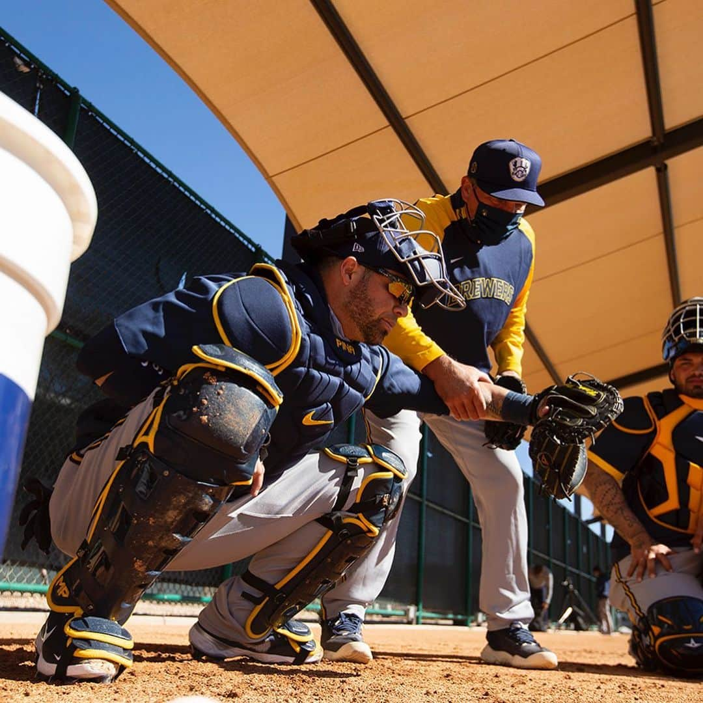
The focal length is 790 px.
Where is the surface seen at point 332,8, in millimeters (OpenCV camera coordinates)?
(-117, -2097, 4820)

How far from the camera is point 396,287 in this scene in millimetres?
2168

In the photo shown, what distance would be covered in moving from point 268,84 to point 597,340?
5599 millimetres

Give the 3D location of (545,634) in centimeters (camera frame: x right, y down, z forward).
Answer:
(277, 404, 1125)

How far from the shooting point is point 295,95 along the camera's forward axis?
5285mm

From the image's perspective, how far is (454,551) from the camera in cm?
1072

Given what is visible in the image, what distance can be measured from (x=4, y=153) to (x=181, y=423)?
0.92 meters

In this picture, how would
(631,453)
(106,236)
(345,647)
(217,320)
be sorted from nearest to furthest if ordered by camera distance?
1. (217,320)
2. (345,647)
3. (631,453)
4. (106,236)

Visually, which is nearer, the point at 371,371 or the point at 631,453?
the point at 371,371

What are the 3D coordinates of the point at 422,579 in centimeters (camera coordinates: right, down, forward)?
(85, 274, 947)

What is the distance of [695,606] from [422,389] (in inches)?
59.6

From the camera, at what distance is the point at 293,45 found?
4.97m

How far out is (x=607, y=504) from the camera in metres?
3.46

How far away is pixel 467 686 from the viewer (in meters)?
2.09

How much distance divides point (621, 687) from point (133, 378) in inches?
64.4

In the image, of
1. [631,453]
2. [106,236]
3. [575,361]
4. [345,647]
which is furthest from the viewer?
[575,361]

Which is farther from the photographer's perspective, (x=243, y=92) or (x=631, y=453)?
(x=243, y=92)

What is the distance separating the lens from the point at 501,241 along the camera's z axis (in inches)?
135

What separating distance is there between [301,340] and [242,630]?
95 centimetres

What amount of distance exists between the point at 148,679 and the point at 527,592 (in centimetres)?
189

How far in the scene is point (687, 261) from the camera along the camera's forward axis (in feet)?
28.0

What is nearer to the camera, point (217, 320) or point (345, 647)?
point (217, 320)

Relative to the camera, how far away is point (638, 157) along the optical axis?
6555 mm
